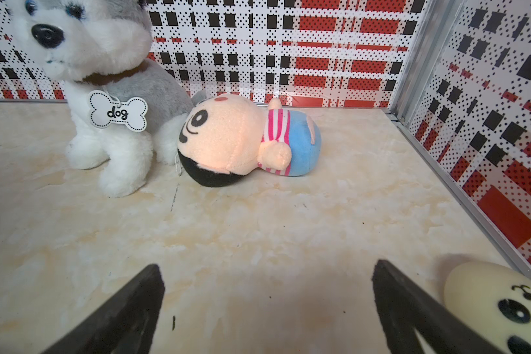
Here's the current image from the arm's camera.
<question>Needed: the hand-frame displacement taking the fingertips to the cream ball toy located at column 505, row 305. Measure in m.</question>
<answer>Right 0.16 m, down 0.07 m, forward 0.03 m</answer>
<question>Between the husky plush located at column 103, row 64 and the boy doll located at column 241, row 139, which sits closer to the tool tip?</question>
<answer>The boy doll</answer>
